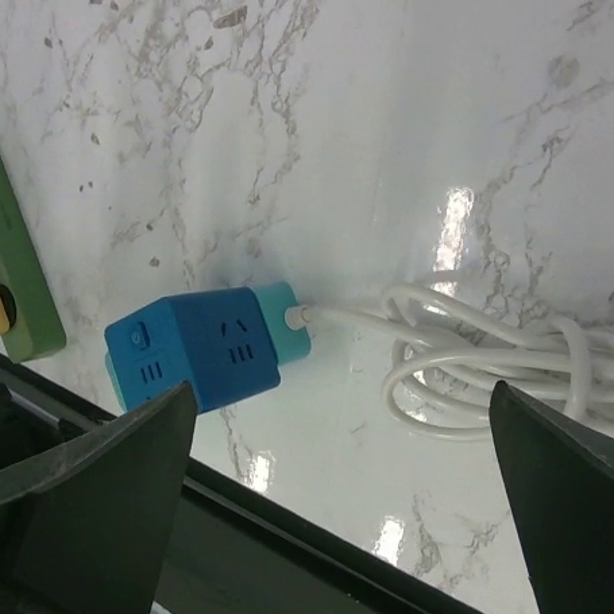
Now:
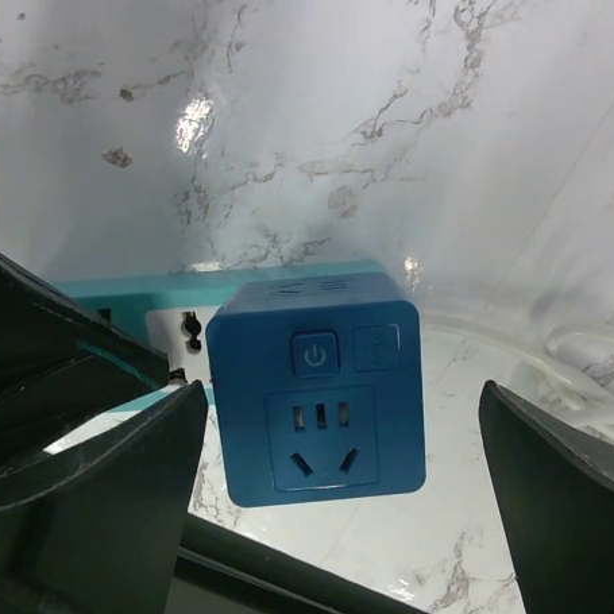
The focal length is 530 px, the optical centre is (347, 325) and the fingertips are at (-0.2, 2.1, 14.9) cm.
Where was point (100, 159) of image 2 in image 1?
[148, 265]
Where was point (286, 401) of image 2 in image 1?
[137, 367]
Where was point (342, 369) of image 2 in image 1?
[150, 342]
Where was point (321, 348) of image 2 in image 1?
[137, 333]
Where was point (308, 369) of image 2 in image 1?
[136, 345]
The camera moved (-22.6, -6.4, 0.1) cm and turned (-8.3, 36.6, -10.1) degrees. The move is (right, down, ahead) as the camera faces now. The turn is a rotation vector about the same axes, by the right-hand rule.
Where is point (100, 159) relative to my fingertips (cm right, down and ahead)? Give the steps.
In image 1: (148, 265)
Lens distortion: small
Without the rotation = (148, 265) rotated by (8.3, -36.6, 10.1) degrees = (-461, -1)
Shift in x = -461 − 100 = -561 px
Pixels from centre = -461 − 347 = -808 px
Depth = (focal length × move right − pixels from centre × move ahead) / shift = (530 × (-22.6) − (-808) × 0.1) / (-561) = (-11978 − (-80.8)) / (-561) = -11897.2 / (-561) = 21.2 cm
Right of the camera = (x − centre x) × depth / focal length = (100 − 347) × 21.2 / 530 = -9.9 cm
Down from the camera = (y − centre y) × depth / focal length = (159 − 325) × 21.2 / 530 = -6.6 cm
From the fingertips = (right, down, depth) − fingertips = (-9.9, -6.6, 21.2) − (-0.2, 2.1, 14.9) = (-9.7, -8.7, 6.3) cm
If I closed now, would that point be between the fingertips? no
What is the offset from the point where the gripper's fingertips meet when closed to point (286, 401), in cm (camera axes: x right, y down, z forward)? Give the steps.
In image 1: (137, 367)
Lens distortion: small
Without the rotation = (137, 367) rotated by (8.3, -36.6, 10.1) degrees = (-511, 176)
Shift in x = -511 − 286 = -797 px
Pixels from centre = -511 − 347 = -858 px
Depth = (focal length × move right − pixels from centre × move ahead) / shift = (530 × (-22.6) − (-858) × 0.1) / (-797) = (-11978 − (-85.8)) / (-797) = -11892.2 / (-797) = 14.9 cm
Right of the camera = (x − centre x) × depth / focal length = (286 − 347) × 14.9 / 530 = -1.7 cm
Down from the camera = (y − centre y) × depth / focal length = (401 − 325) × 14.9 / 530 = 2.1 cm
From the fingertips = (right, down, depth) − fingertips = (-1.7, 2.1, 14.9) − (-0.2, 2.1, 14.9) = (-1.5, 0.0, 0.0) cm
If I closed now, would that point be between the fingertips? yes
